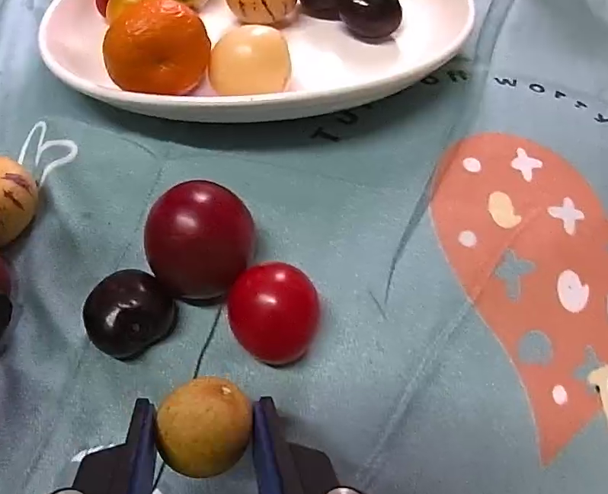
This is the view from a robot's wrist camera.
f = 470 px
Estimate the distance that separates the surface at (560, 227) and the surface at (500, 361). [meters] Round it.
0.07 meters

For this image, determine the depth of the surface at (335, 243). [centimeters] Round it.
18 centimeters

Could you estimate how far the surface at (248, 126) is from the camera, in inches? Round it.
8 inches

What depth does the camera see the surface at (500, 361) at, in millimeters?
154 millimeters

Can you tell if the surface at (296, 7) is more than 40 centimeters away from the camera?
No

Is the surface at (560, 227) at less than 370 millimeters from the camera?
Yes

